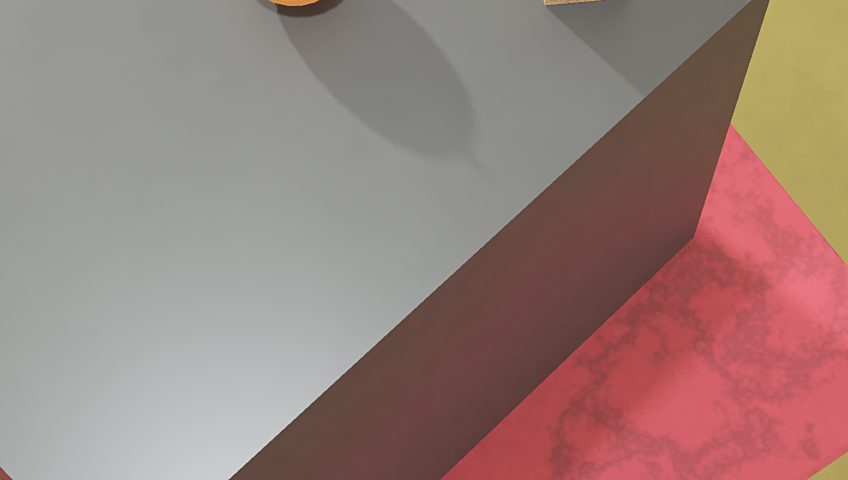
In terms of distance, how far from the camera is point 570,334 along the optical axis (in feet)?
4.57

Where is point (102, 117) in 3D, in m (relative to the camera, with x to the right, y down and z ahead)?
(-0.176, -0.067, 1.105)

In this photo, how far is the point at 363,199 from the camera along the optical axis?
1086mm

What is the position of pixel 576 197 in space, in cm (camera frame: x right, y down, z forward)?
(8.7, -2.4, 115.0)

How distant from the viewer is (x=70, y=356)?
1.05m

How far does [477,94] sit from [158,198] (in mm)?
184

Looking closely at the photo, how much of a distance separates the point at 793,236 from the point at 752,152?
73 millimetres

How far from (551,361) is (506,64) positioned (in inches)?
13.49

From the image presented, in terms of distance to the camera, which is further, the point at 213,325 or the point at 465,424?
the point at 465,424

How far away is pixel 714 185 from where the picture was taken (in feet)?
4.91

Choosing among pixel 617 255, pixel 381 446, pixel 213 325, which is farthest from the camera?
pixel 617 255

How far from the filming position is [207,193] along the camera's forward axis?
42.77 inches

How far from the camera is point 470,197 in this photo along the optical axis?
1.09 metres

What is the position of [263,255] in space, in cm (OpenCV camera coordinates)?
(-8.5, 0.8, 107.2)

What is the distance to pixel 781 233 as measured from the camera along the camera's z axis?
58.28 inches

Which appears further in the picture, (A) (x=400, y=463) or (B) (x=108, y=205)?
(A) (x=400, y=463)

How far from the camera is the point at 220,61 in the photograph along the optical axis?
111.9 centimetres

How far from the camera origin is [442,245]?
107.5 cm

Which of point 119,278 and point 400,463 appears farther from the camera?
point 400,463

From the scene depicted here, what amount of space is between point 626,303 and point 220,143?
1.483 ft

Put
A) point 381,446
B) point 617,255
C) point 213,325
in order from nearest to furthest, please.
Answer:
point 213,325 → point 381,446 → point 617,255

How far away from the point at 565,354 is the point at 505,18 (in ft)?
1.19

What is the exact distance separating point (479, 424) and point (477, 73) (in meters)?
0.34
